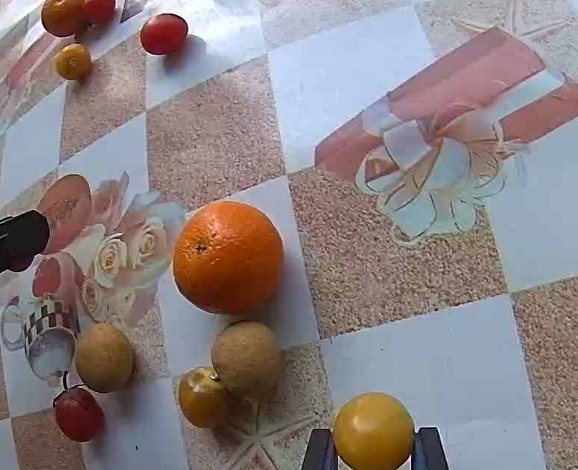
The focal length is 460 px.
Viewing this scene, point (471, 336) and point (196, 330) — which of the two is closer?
point (471, 336)

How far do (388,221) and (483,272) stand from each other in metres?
0.04

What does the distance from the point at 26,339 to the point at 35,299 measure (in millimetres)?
23

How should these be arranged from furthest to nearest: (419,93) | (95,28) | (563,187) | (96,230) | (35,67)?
(35,67)
(95,28)
(96,230)
(419,93)
(563,187)

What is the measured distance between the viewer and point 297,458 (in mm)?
149

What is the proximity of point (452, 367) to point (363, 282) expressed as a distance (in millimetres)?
42

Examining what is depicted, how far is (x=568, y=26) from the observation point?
0.15 metres

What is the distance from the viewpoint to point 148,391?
0.593 feet

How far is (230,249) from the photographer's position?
14.3 centimetres

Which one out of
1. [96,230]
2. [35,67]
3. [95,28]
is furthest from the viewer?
[35,67]

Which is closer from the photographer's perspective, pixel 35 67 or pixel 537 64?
pixel 537 64

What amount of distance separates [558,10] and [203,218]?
0.16m

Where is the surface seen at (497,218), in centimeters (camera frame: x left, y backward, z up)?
(-6.9, -14.3, 0.7)

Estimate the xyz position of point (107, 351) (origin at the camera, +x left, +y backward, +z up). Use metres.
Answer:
(0.074, -0.170, -0.043)

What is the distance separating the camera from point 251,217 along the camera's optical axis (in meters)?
0.15

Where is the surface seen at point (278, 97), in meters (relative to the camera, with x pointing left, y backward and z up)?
(0.006, -0.189, 0.058)

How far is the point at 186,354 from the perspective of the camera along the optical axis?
177 mm

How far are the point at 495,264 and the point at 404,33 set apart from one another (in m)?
0.10

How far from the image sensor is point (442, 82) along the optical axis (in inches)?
6.42

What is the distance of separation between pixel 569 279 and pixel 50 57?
335 millimetres

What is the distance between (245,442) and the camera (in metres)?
0.16

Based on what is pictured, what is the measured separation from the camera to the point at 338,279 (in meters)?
0.16

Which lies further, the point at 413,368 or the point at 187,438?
the point at 187,438
